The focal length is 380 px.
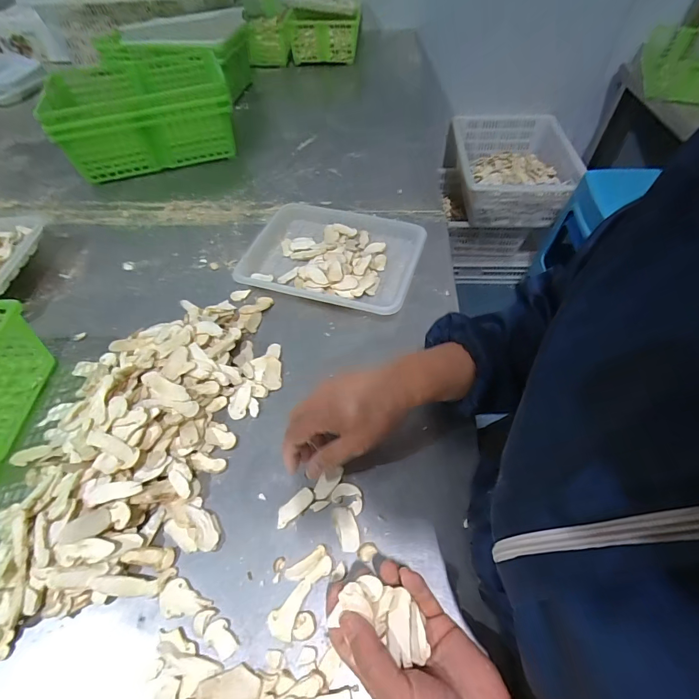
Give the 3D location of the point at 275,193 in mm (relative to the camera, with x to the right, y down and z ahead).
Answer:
(-148, -314, 761)

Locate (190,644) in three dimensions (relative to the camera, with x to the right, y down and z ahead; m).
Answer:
(-0.138, 0.257, 0.329)

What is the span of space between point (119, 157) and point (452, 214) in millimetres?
1248

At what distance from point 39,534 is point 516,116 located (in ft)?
6.59

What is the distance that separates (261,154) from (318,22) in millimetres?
695

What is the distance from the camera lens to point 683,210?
7.76 inches

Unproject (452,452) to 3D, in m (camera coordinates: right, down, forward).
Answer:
(0.115, 0.115, 0.421)

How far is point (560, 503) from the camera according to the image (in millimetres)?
200

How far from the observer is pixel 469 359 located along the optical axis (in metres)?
0.37

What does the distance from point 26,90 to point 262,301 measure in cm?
122.5

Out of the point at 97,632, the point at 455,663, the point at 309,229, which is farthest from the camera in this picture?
the point at 309,229

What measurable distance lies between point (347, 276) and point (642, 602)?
1.552 feet

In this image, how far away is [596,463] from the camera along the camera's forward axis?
7.49 inches

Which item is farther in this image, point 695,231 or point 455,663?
point 455,663

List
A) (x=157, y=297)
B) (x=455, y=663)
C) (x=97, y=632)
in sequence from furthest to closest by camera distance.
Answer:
(x=157, y=297) > (x=97, y=632) > (x=455, y=663)

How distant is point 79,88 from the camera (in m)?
0.86

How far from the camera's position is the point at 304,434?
0.37m

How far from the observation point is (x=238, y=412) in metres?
0.46

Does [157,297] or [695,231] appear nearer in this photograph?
[695,231]

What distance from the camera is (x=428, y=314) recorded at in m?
0.55

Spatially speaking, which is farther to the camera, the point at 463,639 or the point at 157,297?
the point at 157,297

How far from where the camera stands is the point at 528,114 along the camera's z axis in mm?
1638

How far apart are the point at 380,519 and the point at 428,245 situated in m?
0.43
